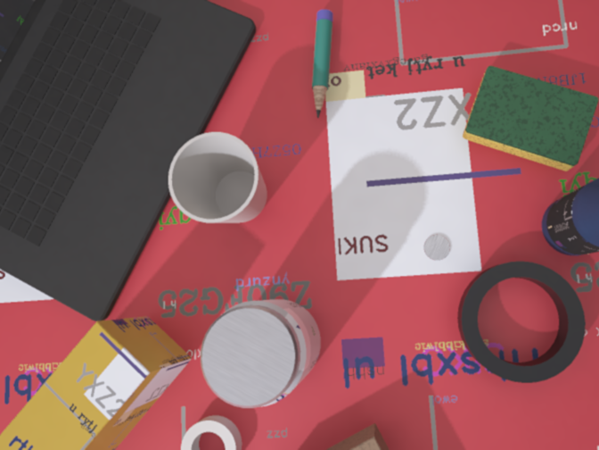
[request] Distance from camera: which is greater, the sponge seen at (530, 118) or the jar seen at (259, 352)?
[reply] the sponge
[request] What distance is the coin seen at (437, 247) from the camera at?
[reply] approx. 18in
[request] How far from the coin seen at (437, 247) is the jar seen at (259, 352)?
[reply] approx. 8in
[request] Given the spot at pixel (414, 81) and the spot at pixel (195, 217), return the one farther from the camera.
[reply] the spot at pixel (414, 81)
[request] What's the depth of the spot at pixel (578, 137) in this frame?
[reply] approx. 17in
